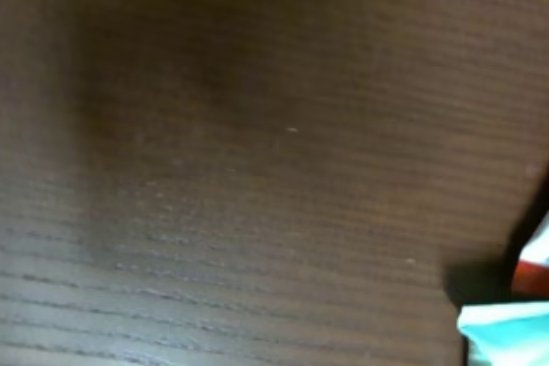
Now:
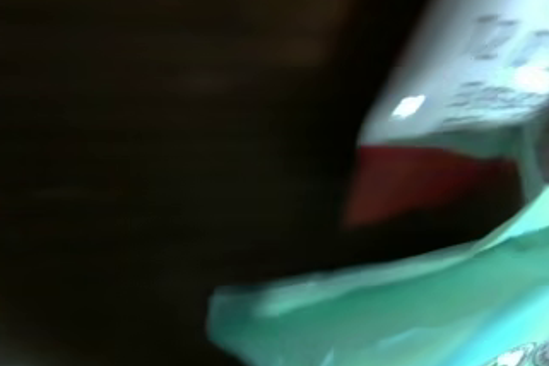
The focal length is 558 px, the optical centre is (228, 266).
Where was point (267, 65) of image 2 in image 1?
[481, 230]
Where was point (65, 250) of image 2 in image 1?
[400, 284]
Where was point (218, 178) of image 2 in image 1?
[457, 268]
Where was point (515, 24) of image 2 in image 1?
out of view
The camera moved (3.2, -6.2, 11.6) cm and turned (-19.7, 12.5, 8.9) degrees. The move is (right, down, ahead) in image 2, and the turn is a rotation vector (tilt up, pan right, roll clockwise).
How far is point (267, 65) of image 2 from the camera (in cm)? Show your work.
In image 1: (481, 230)
Lens distortion: small
Without the rotation = (481, 230) rotated by (19.7, -12.5, -8.9) degrees = (338, 3)
Parallax in x = 338 - 267 = 71 px
Pixels from centre = 338 - 228 = 110 px
Depth = (focal length * move right - pixels from centre * move ahead) / parallax = (558 * 3.2 - 110 * 11.6) / 71 = (1785.6 - 1276) / 71 = 509.6 / 71 = 7.2 cm
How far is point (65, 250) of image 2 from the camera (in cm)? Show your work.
In image 1: (400, 284)
Lens distortion: small
Without the rotation = (400, 284) rotated by (19.7, -12.5, -8.9) degrees = (264, 71)
Parallax in x = 264 - 65 = 199 px
Pixels from centre = 264 - 228 = 36 px
Depth = (focal length * move right - pixels from centre * move ahead) / parallax = (558 * 3.2 - 36 * 11.6) / 199 = (1785.6 - 417.6) / 199 = 1368 / 199 = 6.9 cm
